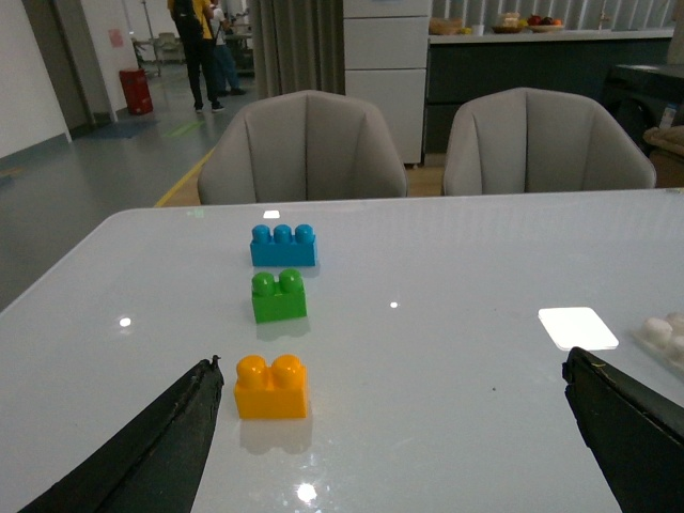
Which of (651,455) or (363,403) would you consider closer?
(651,455)

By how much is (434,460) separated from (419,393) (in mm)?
73

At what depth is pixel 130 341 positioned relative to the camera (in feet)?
1.69

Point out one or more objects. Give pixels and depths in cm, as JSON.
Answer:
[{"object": "yellow block", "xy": [270, 386], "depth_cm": 37.6}]

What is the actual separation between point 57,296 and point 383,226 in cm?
52.5

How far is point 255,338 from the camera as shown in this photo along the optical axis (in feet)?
1.66

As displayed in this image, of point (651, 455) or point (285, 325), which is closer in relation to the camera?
point (651, 455)

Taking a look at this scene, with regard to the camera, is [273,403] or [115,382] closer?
[273,403]

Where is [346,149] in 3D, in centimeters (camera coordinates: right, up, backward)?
(1.2, 25.8, -97.1)

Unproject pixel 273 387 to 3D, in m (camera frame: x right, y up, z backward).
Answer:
(-0.060, -0.110, -0.375)

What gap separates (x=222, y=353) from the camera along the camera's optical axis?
0.49 metres

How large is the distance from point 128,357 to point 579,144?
3.231 feet

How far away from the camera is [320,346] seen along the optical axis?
1.600ft

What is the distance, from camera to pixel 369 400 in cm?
41.8

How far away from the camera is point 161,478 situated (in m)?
0.07

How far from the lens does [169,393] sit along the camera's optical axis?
0.08 metres

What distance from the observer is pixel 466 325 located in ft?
1.67

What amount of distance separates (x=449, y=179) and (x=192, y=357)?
66.6cm
